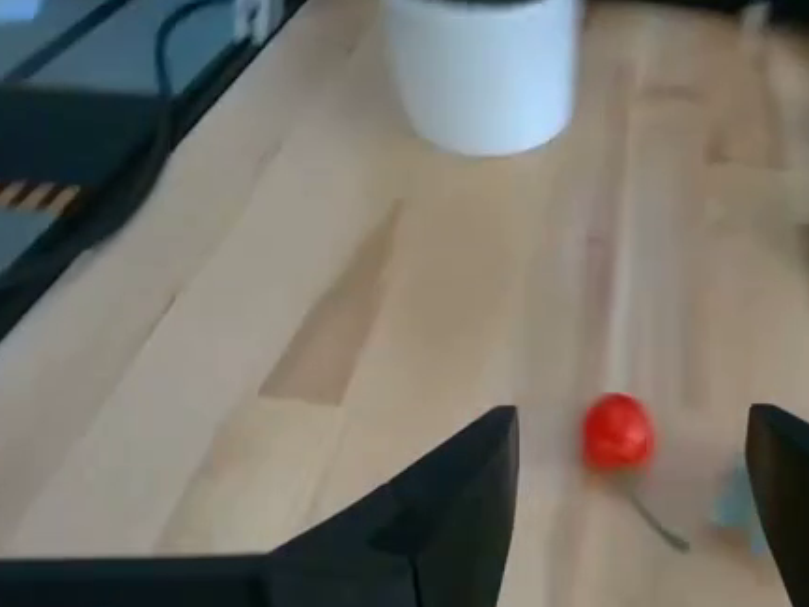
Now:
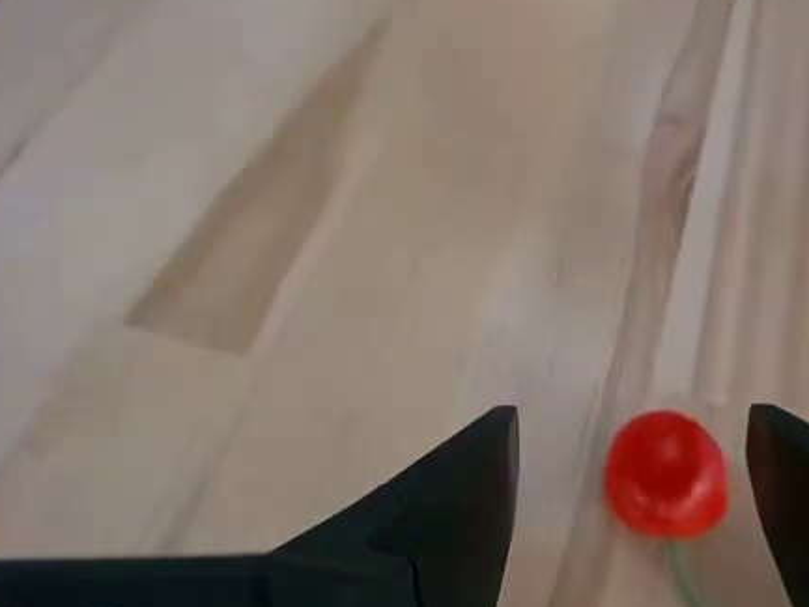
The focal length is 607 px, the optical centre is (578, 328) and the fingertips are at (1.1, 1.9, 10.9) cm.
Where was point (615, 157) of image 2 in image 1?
[560, 267]
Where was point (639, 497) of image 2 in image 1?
[603, 443]
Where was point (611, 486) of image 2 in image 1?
[587, 444]
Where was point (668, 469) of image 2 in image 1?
[620, 425]
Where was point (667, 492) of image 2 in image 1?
[620, 438]
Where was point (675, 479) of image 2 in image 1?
[624, 430]
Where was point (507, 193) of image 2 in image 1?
[492, 294]
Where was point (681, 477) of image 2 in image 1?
[628, 428]
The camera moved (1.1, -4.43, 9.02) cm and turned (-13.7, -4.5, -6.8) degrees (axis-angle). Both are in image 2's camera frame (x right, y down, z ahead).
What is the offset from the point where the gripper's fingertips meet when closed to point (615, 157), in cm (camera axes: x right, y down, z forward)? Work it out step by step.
In image 1: (560, 267)
Lens distortion: small
Corrected for the turn = (560, 267) rotated by (13.7, 4.5, 6.8) degrees = (625, 115)
Shift in y = 115 - 157 = -42 px
Pixels from centre = 115 - 328 = -213 px
Depth = (focal length * move down - pixels from centre * move ahead) / shift = (607 * (-4.43) - (-213) * 9.02) / (-42) = (-2689.01 - (-1921.26)) / (-42) = -767.75 / (-42) = 18.3 cm
Right of the camera = (x - centre x) * depth / focal length = (615 - 578) * 18.3 / 607 = 1.1 cm
Down from the camera = (y - centre y) * depth / focal length = (157 - 328) * 18.3 / 607 = -5.2 cm
Offset = (right, down, depth) - fingertips = (1.1, -5.2, 18.3) - (1.1, 1.9, 10.9) = (0.0, -7.1, 7.4) cm
If I closed now, would that point be between the fingertips? no
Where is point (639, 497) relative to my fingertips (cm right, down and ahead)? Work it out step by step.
In image 1: (603, 443)
Lens distortion: small
Corrected for the turn = (603, 443) rotated by (13.7, 4.5, 6.8) degrees = (645, 302)
Shift in y = 302 - 497 = -195 px
Pixels from centre = 302 - 328 = -26 px
Depth = (focal length * move down - pixels from centre * move ahead) / shift = (607 * (-4.43) - (-26) * 9.02) / (-195) = (-2689.01 - (-234.52)) / (-195) = -2454.49 / (-195) = 12.6 cm
Right of the camera = (x - centre x) * depth / focal length = (639 - 578) * 12.6 / 607 = 1.3 cm
Down from the camera = (y - centre y) * depth / focal length = (497 - 328) * 12.6 / 607 = 3.5 cm
Offset = (right, down, depth) - fingertips = (1.3, 3.5, 12.6) - (1.1, 1.9, 10.9) = (0.2, 1.6, 1.7) cm
If I closed now, would that point be between the fingertips? no
